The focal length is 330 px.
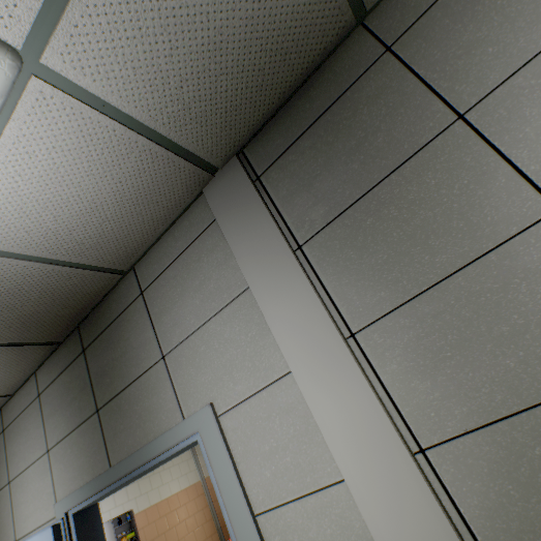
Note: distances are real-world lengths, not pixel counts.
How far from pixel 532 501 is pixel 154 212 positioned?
208cm

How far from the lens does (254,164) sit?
6.07ft

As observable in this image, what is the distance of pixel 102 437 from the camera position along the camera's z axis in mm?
2258

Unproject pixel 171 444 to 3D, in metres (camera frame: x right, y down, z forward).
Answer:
(-0.58, 1.01, 1.86)

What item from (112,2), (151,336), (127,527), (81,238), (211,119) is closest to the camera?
(112,2)

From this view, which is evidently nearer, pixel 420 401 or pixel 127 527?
pixel 420 401

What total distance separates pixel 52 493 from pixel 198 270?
89.4 inches

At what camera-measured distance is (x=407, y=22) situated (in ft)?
4.91

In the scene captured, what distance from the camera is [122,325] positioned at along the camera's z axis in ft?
7.59

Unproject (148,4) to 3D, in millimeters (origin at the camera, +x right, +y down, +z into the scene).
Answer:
(-423, -913, 1181)

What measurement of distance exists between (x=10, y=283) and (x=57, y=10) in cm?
150

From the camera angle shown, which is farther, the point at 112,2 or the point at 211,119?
the point at 211,119

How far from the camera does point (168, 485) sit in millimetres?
6424

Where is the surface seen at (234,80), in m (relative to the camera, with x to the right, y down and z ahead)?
(-0.17, -0.86, 1.54)

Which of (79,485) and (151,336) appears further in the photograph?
(79,485)

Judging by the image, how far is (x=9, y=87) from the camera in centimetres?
116

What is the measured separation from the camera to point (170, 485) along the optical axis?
6455mm

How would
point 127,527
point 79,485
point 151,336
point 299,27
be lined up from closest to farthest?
point 299,27, point 151,336, point 79,485, point 127,527

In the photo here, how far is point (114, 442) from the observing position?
7.15 feet

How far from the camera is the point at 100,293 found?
238 centimetres

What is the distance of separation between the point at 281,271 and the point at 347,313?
0.38 m

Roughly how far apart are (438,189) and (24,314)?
256cm

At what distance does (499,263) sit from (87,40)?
163cm
